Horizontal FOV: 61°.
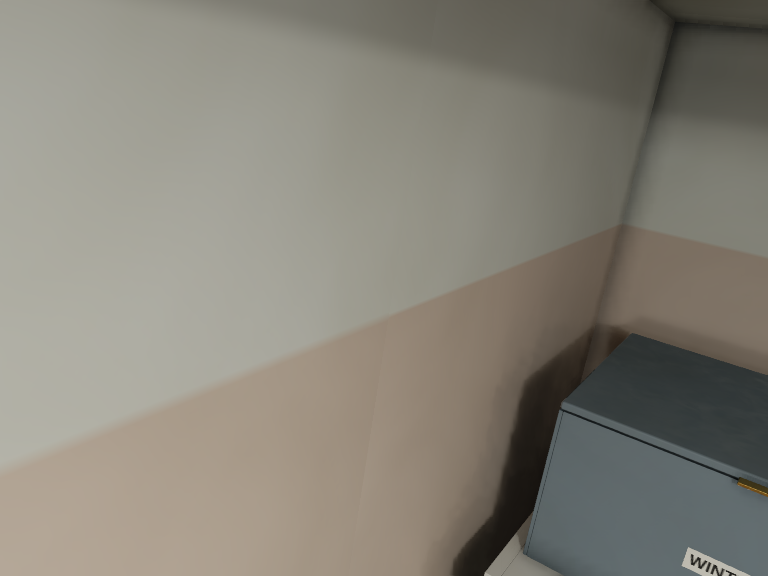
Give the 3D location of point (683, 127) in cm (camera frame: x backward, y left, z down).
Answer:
(-108.1, -50.1, -26.8)

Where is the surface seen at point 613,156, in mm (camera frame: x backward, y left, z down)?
(-982, -349, -200)

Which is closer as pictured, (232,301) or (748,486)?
(232,301)

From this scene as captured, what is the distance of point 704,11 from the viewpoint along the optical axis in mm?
924

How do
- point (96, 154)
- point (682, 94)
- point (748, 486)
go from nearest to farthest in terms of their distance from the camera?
point (96, 154)
point (748, 486)
point (682, 94)

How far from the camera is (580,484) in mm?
760

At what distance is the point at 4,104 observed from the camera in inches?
9.49

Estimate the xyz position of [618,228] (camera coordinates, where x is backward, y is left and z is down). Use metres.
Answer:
(-1.150, -0.417, -0.106)

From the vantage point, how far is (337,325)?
0.47 m

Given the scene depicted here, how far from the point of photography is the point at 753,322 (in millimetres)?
1076

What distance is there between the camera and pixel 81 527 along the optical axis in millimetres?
330

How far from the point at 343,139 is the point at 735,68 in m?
0.88

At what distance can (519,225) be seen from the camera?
73.1 centimetres

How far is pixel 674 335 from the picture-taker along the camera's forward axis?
45.23 inches

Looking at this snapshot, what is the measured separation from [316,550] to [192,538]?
0.556 feet

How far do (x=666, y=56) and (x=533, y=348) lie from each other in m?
0.56

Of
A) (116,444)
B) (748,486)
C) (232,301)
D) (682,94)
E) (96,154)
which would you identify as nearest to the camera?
(96,154)

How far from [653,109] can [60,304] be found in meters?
1.06

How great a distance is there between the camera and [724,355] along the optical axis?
1.11 metres

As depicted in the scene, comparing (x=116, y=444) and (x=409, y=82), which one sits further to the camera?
(x=409, y=82)

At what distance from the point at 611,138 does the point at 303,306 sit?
26.78 inches

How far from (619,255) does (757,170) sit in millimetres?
256

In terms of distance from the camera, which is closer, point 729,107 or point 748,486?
point 748,486
